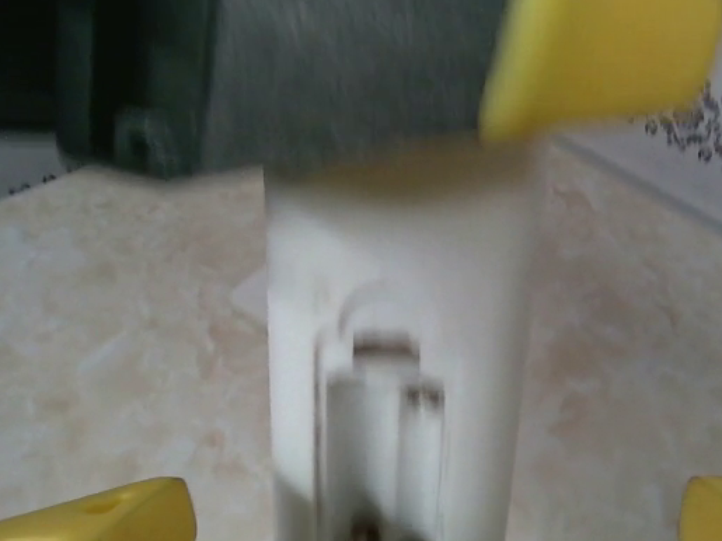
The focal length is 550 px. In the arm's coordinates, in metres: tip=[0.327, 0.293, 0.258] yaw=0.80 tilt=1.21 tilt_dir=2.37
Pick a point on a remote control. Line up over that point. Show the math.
Remote control: at (393, 376)
Going straight down, the gripper lands at: (438, 527)
Error right in the image ≈ -0.008 m
Error up in the image ≈ 0.017 m
Image right, in the arm's axes = (cos(yaw), sin(yaw)) = (cos(0.80), sin(0.80)) = (0.697, 0.717)
Image up, in the arm's axes = (-sin(yaw), cos(yaw)) = (-0.717, 0.697)
Move = error right * image right + error up * image up = -0.008 * (0.697, 0.717) + 0.017 * (-0.717, 0.697) = (-0.018, 0.006) m
Target = tip + move = (0.327, 0.293) + (-0.018, 0.006) = (0.309, 0.299) m
Distance to move = sqrt((-0.018)^2 + 0.006^2) = 0.019 m
Lined up to begin with (within 0.02 m)? 0.019 < 0.02, so yes
